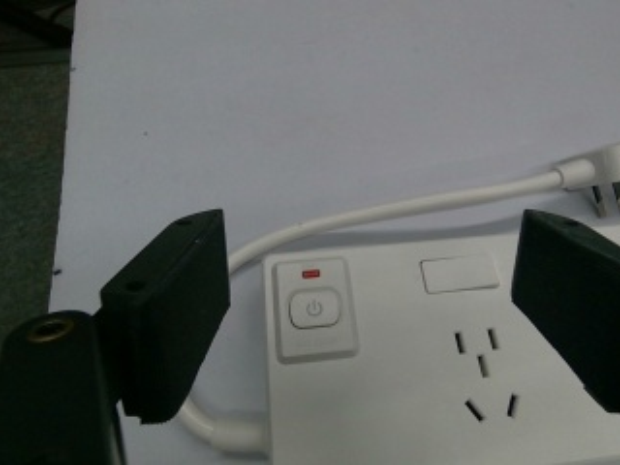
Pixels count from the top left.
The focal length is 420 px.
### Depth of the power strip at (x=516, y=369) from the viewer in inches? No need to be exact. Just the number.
6

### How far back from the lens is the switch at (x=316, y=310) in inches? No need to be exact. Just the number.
6

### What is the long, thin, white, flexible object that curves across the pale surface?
A power cable

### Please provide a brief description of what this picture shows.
Two dark gripper fingers are positioned above a white power strip with its cable and plug, which rest on a pale surface.

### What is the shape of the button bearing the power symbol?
A rounded rectangle

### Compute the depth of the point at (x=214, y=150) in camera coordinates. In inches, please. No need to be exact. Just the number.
9

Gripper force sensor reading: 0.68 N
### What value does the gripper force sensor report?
0.68 N

